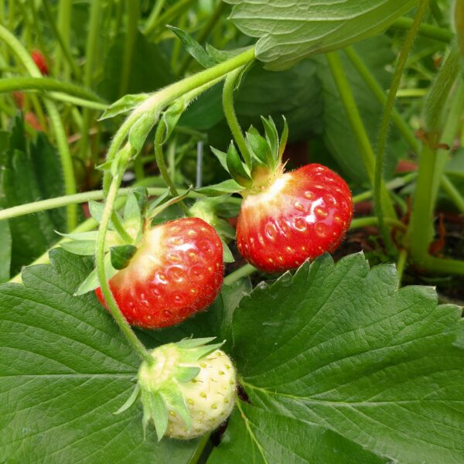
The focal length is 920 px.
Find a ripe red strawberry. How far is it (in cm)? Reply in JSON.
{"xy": [169, 274], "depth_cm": 21.4}
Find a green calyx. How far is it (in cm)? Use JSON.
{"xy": [168, 381], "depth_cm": 20.1}
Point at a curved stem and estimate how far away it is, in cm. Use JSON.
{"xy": [104, 275], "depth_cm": 19.4}
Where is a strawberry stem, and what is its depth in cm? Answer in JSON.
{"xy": [232, 114], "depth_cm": 22.4}
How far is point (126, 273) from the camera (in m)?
0.22
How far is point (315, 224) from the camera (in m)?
0.23
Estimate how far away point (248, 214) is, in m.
0.23
